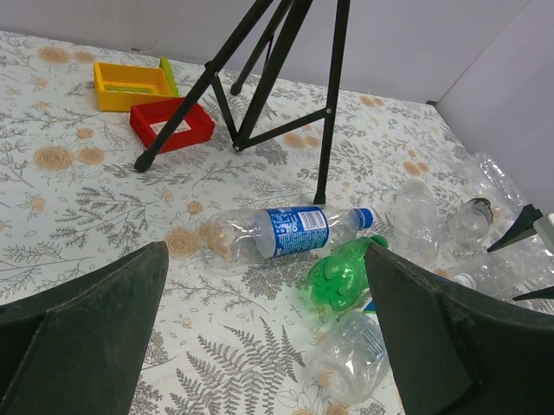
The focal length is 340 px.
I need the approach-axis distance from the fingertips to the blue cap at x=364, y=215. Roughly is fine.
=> 9 inches.
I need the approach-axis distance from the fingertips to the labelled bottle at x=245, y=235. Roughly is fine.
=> 6 inches.
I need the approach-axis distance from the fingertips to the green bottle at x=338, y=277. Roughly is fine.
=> 4 inches.
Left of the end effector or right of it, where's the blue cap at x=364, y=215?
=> Right.
